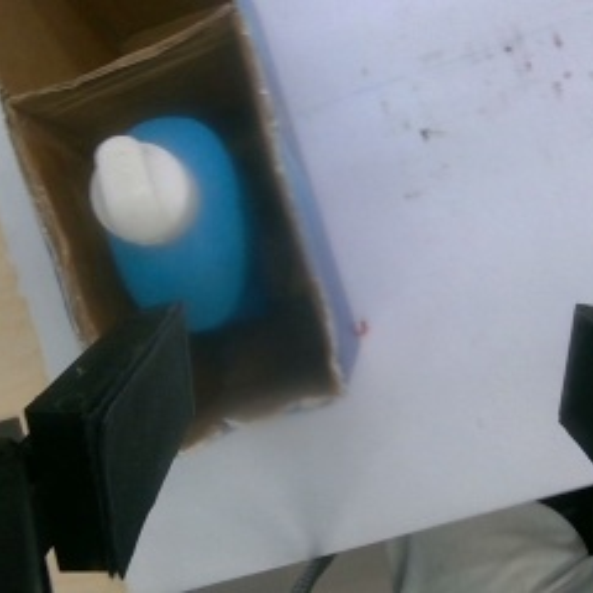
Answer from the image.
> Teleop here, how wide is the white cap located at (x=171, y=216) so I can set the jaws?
About 3.4cm, judging by the image.
